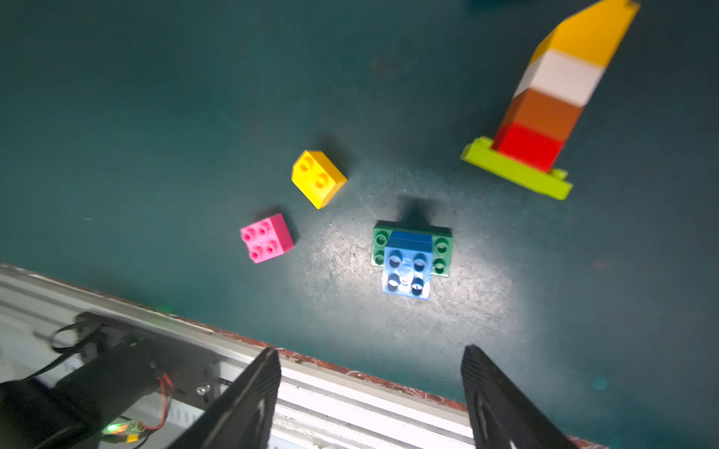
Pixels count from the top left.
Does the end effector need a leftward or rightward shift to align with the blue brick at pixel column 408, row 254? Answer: right
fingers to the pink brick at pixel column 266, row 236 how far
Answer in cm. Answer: roughly 15.8 centimeters
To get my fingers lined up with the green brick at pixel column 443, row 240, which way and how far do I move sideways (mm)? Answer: 61 millimeters right
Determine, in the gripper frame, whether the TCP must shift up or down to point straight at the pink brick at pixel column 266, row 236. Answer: down
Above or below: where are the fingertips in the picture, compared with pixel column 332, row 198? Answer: below
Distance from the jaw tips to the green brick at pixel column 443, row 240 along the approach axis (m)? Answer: roughly 0.107 meters
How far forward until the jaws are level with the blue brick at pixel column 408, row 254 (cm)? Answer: roughly 8.0 centimeters
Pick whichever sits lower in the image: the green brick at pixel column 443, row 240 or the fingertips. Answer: the fingertips
